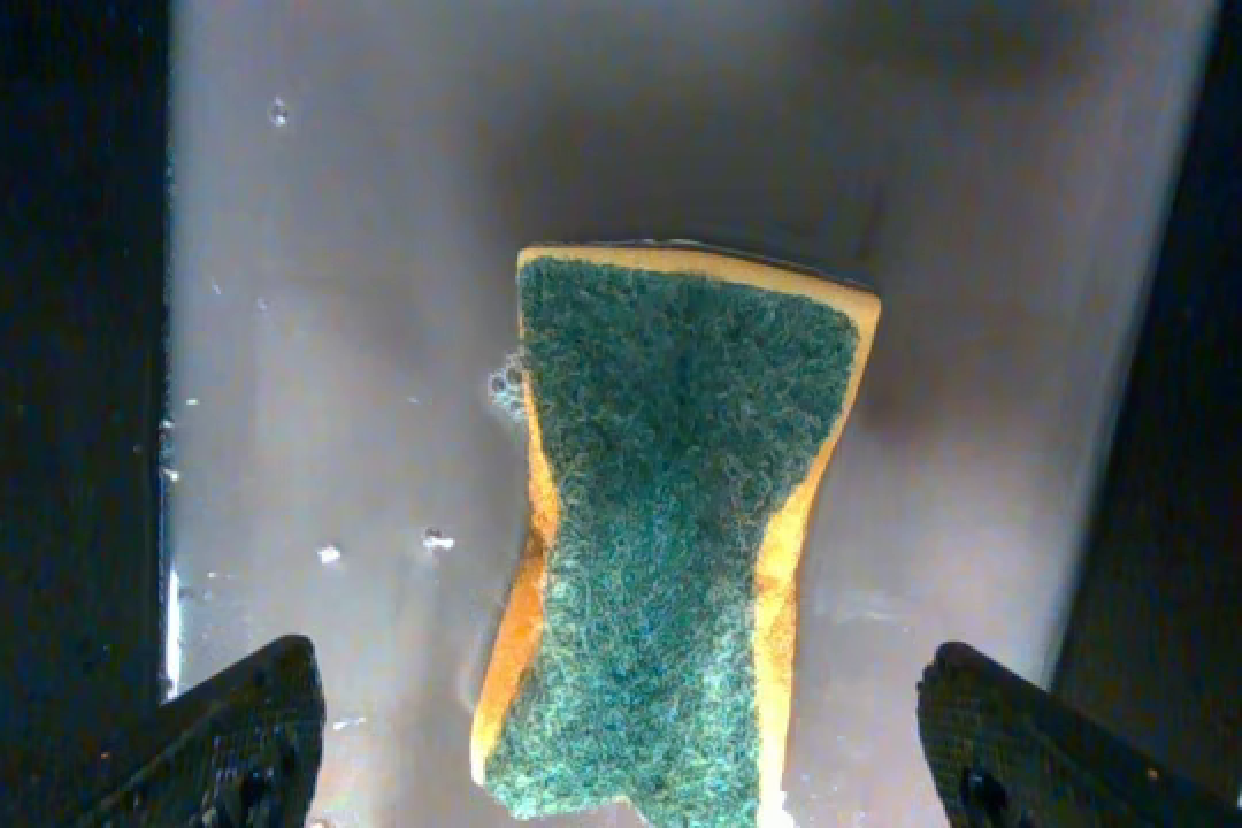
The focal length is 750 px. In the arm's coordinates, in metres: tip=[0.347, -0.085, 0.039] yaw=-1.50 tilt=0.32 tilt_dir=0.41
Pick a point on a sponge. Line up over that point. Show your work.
Sponge: at (695, 346)
Spot straight below the gripper: (631, 617)
Error right in the image ~ 0.008 m
Error up in the image ~ 0.042 m
Image right, in the arm's axes = (cos(yaw), sin(yaw)) = (cos(-1.50), sin(-1.50)) = (0.071, -0.997)
Image up, in the arm's axes = (-sin(yaw), cos(yaw)) = (0.997, 0.071)
Move = error right * image right + error up * image up = 0.008 * (0.071, -0.997) + 0.042 * (0.997, 0.071) = (0.042, -0.005) m
New position = tip + move = (0.347, -0.085) + (0.042, -0.005) = (0.389, -0.090) m
Length of the move = sqrt(0.042**2 + (-0.005)**2) = 0.042 m
Lined up before the move (within 0.02 m)? 0.042 >= 0.02, so no
